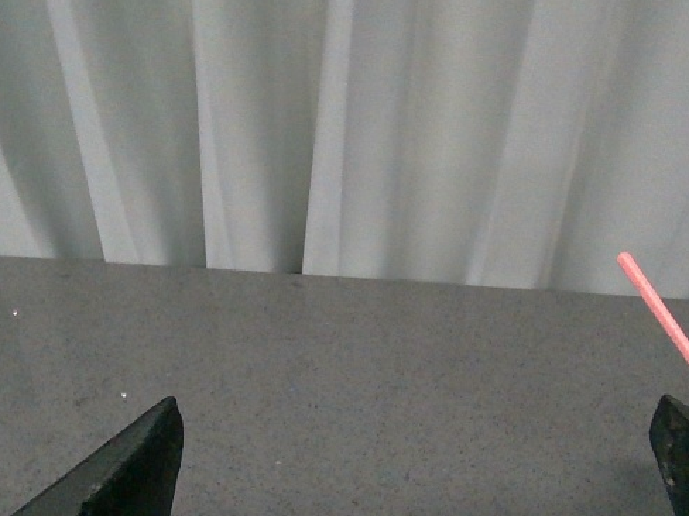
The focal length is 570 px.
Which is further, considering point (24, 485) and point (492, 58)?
point (492, 58)

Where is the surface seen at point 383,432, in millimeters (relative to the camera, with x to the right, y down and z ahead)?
(33, 150, 475)

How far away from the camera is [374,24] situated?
569 mm

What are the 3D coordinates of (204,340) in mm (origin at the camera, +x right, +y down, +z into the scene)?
(-148, 88, 595)

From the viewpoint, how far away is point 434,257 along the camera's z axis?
71.8 cm

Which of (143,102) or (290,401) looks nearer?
(290,401)

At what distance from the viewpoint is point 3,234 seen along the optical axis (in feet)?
2.413

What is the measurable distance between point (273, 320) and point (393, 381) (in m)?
0.165

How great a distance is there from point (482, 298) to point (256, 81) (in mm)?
358

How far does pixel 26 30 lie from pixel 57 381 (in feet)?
1.222

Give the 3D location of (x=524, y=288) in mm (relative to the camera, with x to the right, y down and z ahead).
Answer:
(228, 39, 707)

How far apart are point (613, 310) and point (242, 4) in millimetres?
528

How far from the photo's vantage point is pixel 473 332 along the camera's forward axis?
614 mm

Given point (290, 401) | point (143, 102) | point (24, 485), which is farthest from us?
point (143, 102)

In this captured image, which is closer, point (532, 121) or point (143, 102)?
point (532, 121)

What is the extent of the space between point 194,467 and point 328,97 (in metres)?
0.382

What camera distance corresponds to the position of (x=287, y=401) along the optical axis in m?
0.510

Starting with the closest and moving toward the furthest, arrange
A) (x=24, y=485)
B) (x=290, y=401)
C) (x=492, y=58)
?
1. (x=24, y=485)
2. (x=290, y=401)
3. (x=492, y=58)

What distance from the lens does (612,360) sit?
22.40 inches

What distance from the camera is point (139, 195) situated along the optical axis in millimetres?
690

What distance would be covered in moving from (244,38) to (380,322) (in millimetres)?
328

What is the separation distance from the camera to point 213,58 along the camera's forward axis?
0.582m

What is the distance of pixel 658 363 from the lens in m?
0.564
